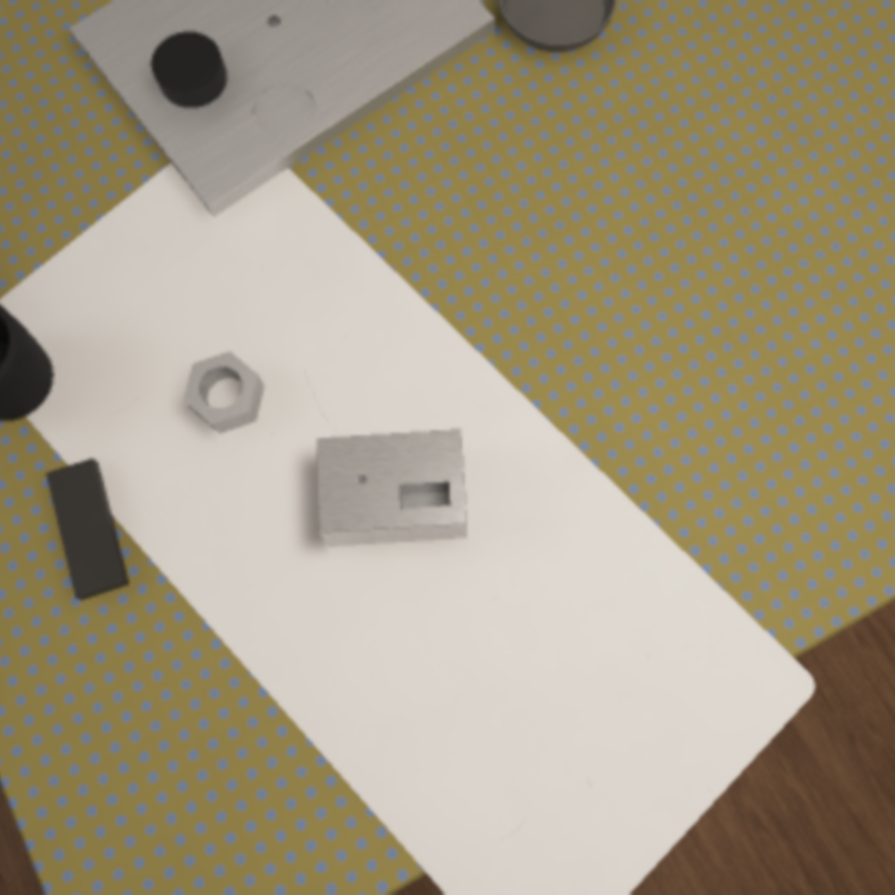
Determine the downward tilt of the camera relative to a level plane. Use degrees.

75

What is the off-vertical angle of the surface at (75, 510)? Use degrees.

90

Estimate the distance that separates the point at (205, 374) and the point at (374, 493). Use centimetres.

13

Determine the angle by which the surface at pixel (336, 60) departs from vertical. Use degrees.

90

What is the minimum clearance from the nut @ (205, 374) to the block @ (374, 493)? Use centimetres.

5

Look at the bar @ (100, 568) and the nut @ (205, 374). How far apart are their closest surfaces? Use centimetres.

6

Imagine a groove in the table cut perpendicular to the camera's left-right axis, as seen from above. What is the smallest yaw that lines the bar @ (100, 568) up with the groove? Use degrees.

17

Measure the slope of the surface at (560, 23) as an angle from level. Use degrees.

0

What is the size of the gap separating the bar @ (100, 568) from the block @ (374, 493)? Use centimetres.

11

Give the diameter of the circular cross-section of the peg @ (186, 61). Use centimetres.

4

